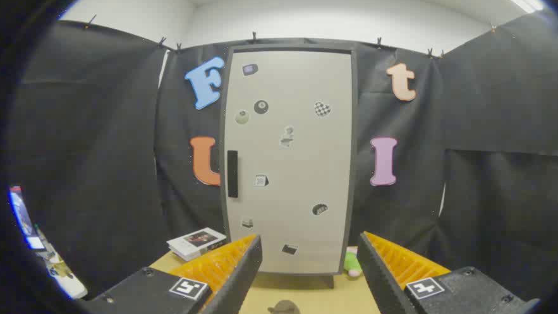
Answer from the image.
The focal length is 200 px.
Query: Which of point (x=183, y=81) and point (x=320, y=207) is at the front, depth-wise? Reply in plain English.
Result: Of point (x=320, y=207) and point (x=183, y=81), the one nearer the lens is point (x=320, y=207).
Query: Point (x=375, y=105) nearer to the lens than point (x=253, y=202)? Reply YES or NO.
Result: NO
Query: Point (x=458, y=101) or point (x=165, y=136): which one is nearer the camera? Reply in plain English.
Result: Of the two, point (x=458, y=101) and point (x=165, y=136), the one nearest the camera is point (x=458, y=101).
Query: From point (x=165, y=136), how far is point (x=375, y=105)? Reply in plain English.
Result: The segment joining point (x=165, y=136) and point (x=375, y=105) has a length of 124.8 cm.
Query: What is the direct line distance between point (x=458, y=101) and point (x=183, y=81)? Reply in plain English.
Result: The vector from point (x=458, y=101) to point (x=183, y=81) has a length of 164.3 cm.
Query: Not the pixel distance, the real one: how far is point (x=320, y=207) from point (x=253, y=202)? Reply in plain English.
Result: The segment joining point (x=320, y=207) and point (x=253, y=202) has a length of 18.6 cm.
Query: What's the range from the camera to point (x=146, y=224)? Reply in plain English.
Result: In this image, the depth of point (x=146, y=224) is roughly 100.7 cm.
